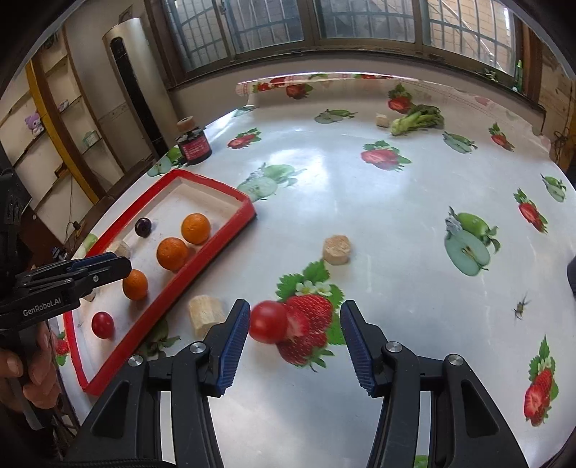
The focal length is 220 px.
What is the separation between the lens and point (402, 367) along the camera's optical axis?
0.064 m

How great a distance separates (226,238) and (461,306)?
9.25 inches

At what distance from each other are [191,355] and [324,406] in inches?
4.38

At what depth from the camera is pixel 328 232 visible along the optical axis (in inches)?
8.72

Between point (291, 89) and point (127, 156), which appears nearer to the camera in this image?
point (291, 89)

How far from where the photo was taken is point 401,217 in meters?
0.216

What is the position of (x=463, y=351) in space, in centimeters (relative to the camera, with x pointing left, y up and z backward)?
(-13.8, -8.4, -12.6)

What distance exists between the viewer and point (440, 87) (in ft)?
1.040

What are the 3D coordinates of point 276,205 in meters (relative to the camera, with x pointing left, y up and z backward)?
(0.020, 0.050, -0.258)

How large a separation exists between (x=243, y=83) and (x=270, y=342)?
0.584 m

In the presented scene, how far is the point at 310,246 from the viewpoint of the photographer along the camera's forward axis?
214 millimetres

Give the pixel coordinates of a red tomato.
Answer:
(102, 325)

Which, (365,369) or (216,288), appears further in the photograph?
(216,288)

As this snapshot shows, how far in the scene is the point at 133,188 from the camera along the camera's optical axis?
0.347m

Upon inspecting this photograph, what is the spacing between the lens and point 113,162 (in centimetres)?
139.8

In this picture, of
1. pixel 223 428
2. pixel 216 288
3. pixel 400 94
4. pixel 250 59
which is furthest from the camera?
pixel 250 59

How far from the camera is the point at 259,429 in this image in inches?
4.80

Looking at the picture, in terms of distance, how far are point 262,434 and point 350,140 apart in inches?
15.67
